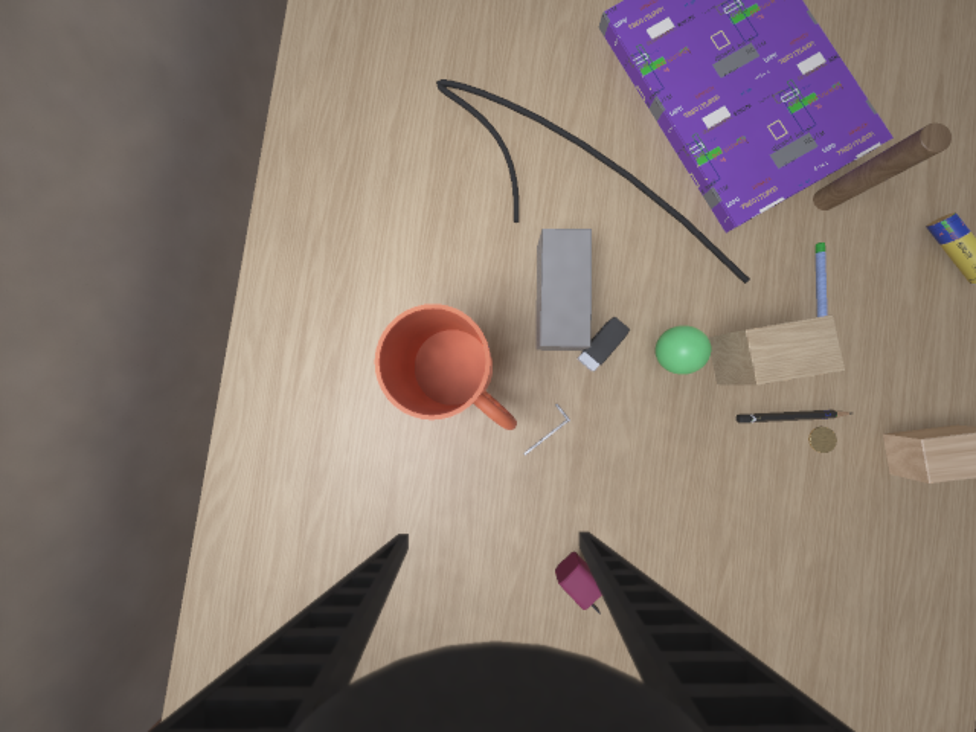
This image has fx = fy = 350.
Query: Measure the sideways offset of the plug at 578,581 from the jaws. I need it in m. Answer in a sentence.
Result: The sideways correction needed to align the end effector with the plug at 578,581 is 0.072 m right.
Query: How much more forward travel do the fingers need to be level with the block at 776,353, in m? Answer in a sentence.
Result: In the pointing direction, the distance still to close between the jaws and the block at 776,353 is 0.129 m.
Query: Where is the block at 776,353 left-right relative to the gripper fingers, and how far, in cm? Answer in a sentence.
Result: Laterally, the block at 776,353 lies away from the gripper tips by 22.2 cm right.
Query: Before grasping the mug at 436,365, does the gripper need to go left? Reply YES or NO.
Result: YES
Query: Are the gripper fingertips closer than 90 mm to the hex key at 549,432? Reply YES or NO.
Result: NO
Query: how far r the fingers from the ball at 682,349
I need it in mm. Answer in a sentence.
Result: From the fingertips, the distance to the ball at 682,349 comes to 228 mm.
